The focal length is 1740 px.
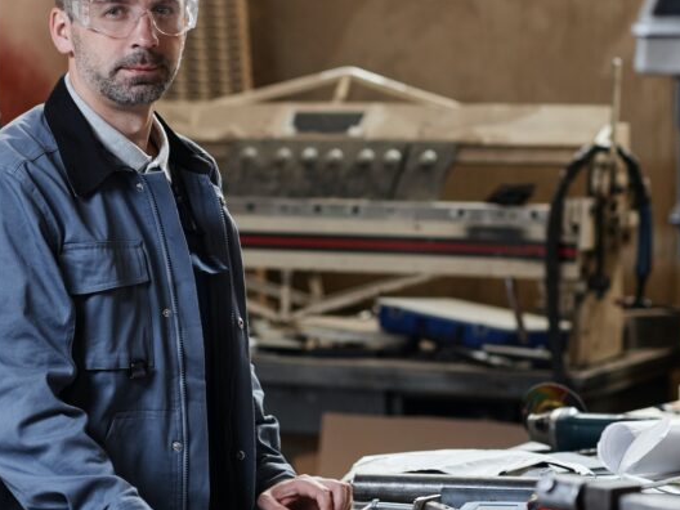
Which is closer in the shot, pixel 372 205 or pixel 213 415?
pixel 213 415

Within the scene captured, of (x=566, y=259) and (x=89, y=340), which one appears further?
(x=566, y=259)

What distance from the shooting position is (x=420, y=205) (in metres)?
4.38

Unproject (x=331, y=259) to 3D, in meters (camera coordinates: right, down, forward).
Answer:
(-0.02, 0.01, 4.48)

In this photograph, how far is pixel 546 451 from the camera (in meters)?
2.64

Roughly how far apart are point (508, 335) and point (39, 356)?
2.58 metres

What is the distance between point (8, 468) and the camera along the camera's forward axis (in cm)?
198

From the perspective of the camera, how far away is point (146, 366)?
2.07m

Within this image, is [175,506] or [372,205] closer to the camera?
[175,506]

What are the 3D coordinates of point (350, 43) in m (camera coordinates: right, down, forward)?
(0.04, -0.70, 5.71)

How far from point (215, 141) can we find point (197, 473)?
2831 mm

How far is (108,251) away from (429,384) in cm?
236

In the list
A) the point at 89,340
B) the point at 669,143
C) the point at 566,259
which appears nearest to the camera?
the point at 89,340

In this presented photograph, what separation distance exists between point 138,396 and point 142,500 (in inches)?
6.3

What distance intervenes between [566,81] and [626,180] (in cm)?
100

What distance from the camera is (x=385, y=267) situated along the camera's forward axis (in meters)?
4.43

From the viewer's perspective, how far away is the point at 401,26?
5.64 metres

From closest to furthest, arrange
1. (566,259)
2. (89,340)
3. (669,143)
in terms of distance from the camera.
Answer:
(89,340) < (566,259) < (669,143)

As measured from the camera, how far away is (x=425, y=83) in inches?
222

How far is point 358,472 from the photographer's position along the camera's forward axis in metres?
2.36

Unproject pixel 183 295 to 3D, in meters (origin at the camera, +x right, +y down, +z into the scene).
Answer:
(-0.19, 0.05, 2.13)

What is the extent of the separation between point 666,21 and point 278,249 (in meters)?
3.17

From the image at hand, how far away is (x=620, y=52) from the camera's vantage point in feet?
17.8
